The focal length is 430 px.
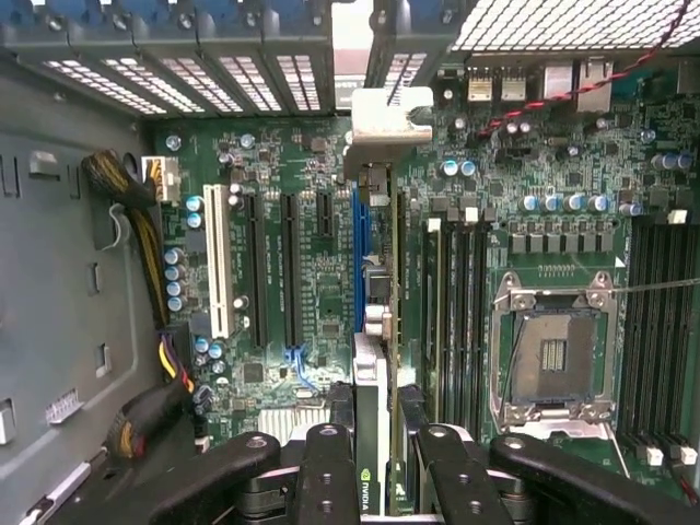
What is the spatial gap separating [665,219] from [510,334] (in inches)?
4.12

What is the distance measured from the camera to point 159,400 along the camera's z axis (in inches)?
7.86

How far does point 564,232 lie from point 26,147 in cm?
26.4

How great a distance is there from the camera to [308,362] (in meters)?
0.261

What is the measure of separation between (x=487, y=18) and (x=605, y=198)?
133mm

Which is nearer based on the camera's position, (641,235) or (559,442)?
(641,235)

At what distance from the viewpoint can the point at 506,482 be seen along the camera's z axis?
9.5 cm

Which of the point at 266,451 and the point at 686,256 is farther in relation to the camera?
the point at 686,256

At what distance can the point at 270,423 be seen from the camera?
0.259m

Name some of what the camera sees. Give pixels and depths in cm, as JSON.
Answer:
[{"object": "green motherboard", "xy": [273, 164], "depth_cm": 24.6}, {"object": "square metal-framed processor socket", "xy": [552, 351], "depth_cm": 26.2}, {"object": "black parallel memory strips", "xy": [459, 295], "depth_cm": 25.4}]

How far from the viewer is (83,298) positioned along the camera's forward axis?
0.187m

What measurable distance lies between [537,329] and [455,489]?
202mm

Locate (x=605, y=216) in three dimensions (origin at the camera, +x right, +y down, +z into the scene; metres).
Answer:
(0.151, -0.031, 0.252)

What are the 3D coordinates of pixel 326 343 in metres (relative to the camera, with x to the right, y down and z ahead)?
(-0.014, 0.046, 0.260)

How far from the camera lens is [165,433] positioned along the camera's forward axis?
21.7cm

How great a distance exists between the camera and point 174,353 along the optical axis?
0.743 ft

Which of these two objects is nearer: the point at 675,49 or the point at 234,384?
the point at 675,49

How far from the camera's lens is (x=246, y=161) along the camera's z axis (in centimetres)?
24.6
